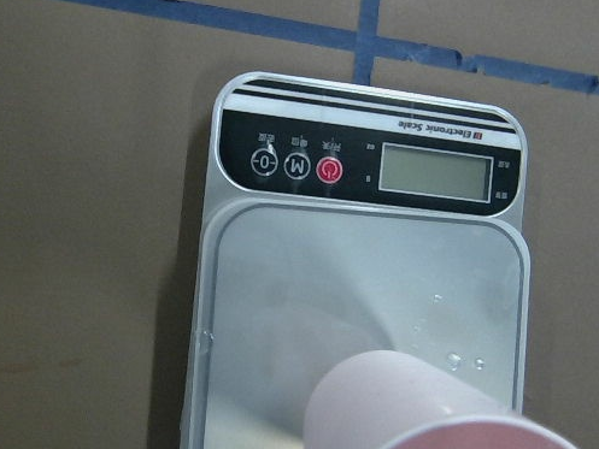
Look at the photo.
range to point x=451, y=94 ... 283 millimeters
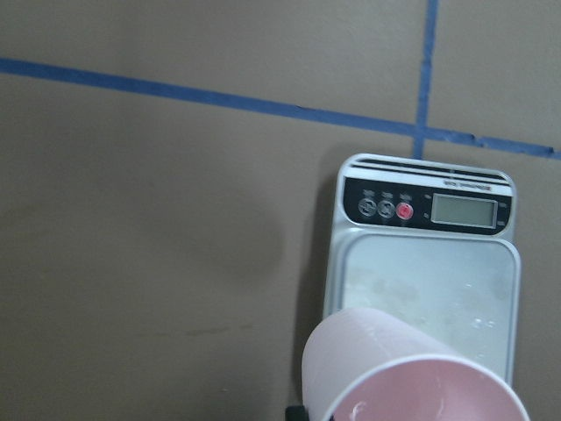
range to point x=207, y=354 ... 295 millimeters
